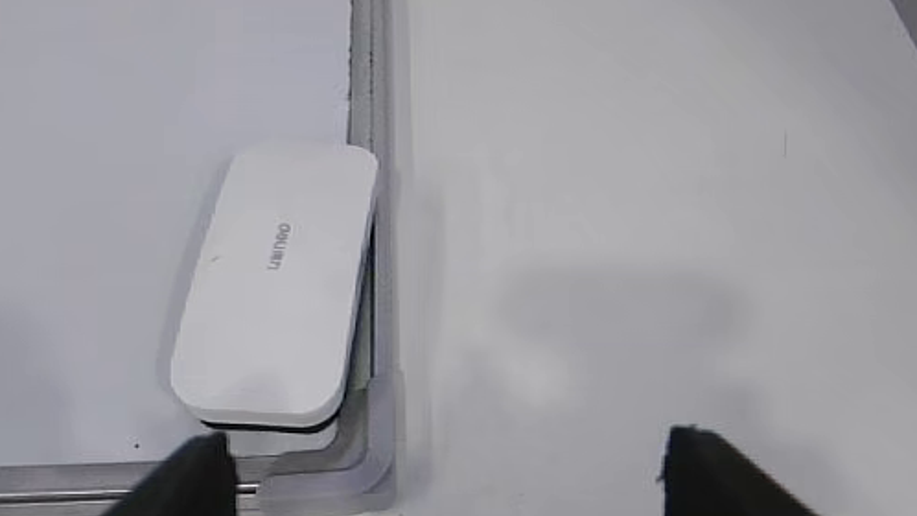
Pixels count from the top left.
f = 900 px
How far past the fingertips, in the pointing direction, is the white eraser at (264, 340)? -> 191 mm.
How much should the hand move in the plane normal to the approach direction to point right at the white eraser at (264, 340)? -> 62 mm to the left and 75 mm down.
